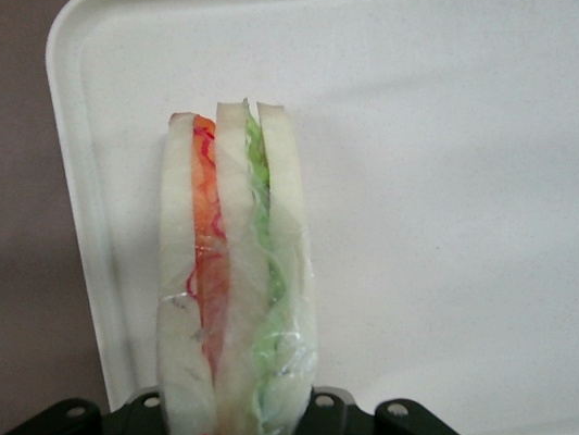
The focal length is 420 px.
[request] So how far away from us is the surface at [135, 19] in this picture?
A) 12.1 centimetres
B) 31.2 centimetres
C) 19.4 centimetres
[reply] C)
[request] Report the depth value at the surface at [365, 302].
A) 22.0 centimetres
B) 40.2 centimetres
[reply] A)
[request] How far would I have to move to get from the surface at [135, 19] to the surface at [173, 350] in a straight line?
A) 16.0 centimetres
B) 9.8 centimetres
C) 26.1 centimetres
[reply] A)
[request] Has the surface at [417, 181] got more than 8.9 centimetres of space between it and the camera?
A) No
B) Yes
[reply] B)
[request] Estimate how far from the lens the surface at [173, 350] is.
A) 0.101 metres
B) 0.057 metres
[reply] A)
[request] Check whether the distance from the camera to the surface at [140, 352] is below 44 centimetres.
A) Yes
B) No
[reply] A)
